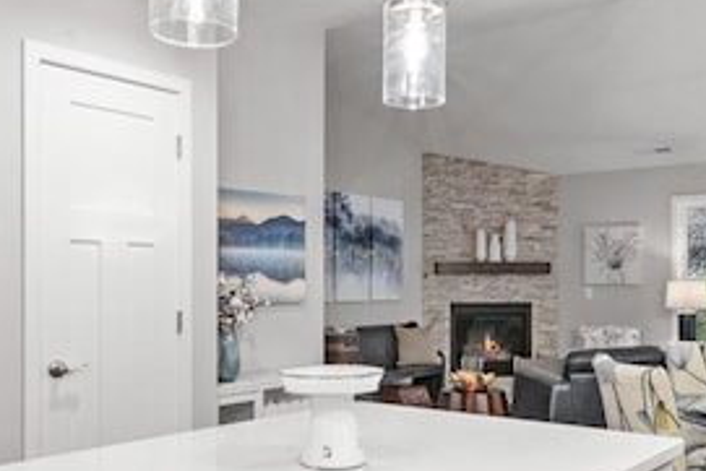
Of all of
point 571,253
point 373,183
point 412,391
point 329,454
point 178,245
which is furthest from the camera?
point 571,253

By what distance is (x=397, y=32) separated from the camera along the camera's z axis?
77.0 inches

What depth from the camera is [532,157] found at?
324 inches

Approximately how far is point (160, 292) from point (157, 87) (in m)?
0.84

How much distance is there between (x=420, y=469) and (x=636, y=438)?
2.02 ft

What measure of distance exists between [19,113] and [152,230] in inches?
27.3

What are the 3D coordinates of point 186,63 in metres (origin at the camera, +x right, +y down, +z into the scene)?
(-0.70, -0.72, 3.65)

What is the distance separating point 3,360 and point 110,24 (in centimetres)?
136

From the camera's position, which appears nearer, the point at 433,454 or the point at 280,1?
the point at 433,454

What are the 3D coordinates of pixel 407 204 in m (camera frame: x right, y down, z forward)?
(0.49, -0.27, 7.60)

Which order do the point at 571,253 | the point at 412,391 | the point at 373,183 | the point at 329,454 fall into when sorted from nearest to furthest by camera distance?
the point at 329,454
the point at 412,391
the point at 373,183
the point at 571,253

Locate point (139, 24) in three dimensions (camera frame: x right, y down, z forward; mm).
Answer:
(-859, -848, 3521)

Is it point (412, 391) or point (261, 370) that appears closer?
point (261, 370)

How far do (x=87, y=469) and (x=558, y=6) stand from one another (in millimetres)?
3411

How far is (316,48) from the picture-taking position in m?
4.40

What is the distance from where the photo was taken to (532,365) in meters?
5.21

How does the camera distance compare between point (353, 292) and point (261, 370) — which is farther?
point (353, 292)

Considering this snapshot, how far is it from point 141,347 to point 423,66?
196 cm

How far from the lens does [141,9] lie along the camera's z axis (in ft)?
11.6

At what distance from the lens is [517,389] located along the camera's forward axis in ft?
17.3

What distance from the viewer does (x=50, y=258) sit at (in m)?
3.12

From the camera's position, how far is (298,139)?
4.31 m

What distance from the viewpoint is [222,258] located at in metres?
3.98
